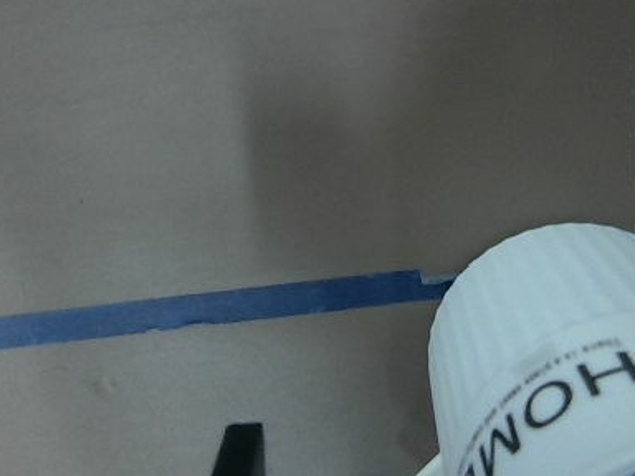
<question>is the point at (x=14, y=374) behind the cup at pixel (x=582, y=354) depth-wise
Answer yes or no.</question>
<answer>yes</answer>
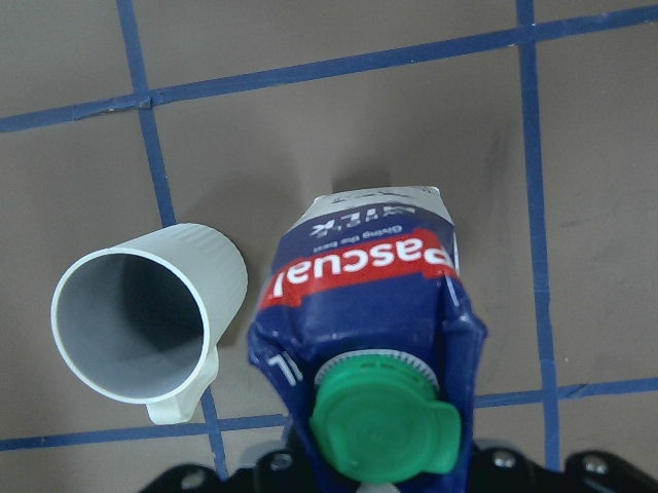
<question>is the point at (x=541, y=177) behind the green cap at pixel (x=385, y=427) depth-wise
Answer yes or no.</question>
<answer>yes</answer>
